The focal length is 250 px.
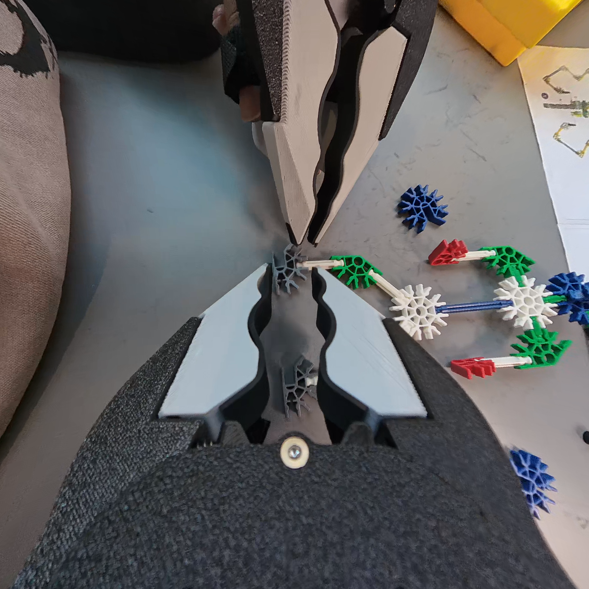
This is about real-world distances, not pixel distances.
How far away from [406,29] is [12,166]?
0.632ft

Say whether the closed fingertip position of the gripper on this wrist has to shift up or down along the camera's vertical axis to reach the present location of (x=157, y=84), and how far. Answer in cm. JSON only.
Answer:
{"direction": "up", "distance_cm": 14.1}

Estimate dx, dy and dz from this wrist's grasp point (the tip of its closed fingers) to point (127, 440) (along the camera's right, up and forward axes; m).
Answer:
(-0.039, -0.048, -0.095)

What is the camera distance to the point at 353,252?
0.18 meters

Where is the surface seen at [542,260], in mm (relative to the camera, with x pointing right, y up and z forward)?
(200, 27, 199)

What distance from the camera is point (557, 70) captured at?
0.24m

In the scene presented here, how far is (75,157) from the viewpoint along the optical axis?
16.6 centimetres

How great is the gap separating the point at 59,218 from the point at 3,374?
3.28 inches

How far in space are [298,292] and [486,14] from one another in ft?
0.95

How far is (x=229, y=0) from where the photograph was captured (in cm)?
11.7

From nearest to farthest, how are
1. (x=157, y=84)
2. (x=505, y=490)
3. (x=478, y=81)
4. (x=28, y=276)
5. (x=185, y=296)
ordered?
(x=505, y=490), (x=28, y=276), (x=185, y=296), (x=157, y=84), (x=478, y=81)

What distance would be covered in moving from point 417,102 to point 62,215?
0.28 metres

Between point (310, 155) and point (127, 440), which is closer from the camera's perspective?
point (127, 440)

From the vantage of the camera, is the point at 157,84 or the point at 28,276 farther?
the point at 157,84

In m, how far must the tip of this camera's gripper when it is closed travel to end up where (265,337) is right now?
0.05

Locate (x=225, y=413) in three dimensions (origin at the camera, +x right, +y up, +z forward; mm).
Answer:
(-18, -31, 64)

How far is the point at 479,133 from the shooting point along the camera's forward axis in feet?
0.70

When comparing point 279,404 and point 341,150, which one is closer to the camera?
point 341,150

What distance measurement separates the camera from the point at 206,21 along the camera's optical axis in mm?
177

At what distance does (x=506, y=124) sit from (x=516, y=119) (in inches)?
0.54

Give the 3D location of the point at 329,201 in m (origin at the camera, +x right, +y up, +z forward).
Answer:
(0.020, 0.052, 0.139)

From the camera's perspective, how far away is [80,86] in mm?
176

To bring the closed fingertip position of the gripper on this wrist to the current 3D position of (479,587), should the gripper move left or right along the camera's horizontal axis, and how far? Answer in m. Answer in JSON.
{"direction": "right", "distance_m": 0.027}

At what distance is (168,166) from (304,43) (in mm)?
121

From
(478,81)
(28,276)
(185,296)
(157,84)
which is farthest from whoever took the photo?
(478,81)

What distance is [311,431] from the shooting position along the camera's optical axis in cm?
15.3

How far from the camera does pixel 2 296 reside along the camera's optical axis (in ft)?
0.37
